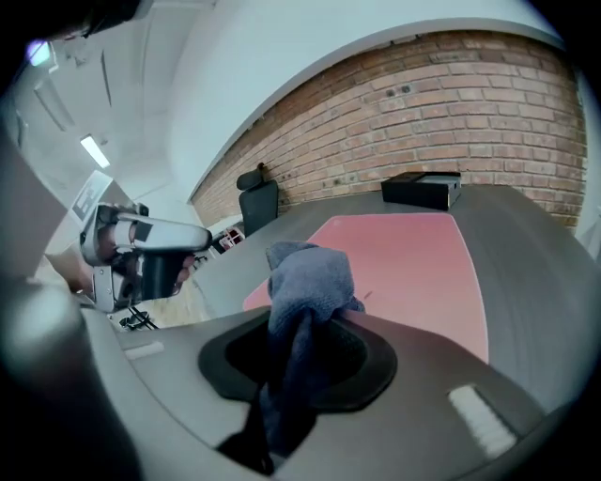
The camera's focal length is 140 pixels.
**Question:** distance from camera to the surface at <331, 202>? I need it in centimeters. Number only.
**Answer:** 75.2

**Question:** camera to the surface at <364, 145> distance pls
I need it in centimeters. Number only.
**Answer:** 58.7

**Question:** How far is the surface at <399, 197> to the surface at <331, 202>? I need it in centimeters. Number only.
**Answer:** 36.7

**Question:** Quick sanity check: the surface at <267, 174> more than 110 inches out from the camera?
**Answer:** No

